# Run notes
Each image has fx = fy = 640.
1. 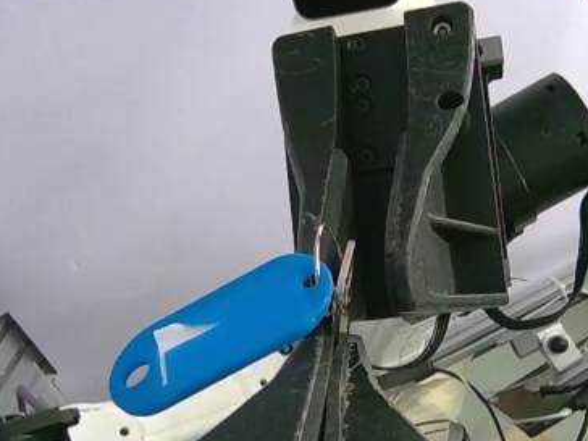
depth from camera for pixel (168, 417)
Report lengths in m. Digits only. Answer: 0.484
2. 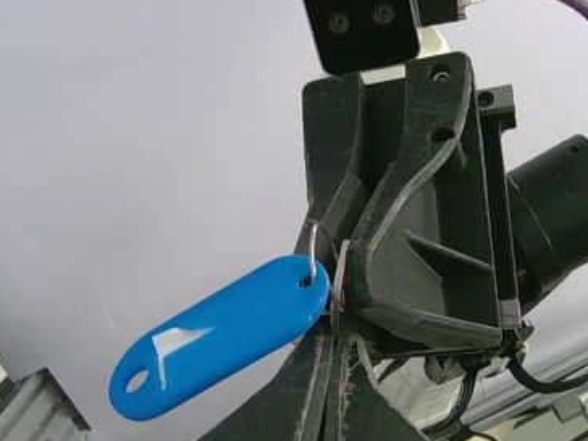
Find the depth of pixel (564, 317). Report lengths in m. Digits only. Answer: 0.725
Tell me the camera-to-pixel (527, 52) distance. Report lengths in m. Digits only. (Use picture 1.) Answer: 0.708
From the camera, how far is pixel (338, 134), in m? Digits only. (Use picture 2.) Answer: 0.215
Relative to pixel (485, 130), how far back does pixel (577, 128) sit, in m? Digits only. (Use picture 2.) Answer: 0.474
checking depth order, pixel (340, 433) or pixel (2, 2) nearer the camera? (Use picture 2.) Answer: pixel (340, 433)
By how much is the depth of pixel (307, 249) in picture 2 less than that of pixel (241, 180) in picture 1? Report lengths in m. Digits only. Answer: 0.573
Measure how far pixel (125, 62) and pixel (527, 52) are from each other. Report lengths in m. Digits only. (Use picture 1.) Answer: 0.435
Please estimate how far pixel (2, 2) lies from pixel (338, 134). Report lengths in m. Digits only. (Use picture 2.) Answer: 0.570
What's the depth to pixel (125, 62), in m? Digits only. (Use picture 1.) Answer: 0.678
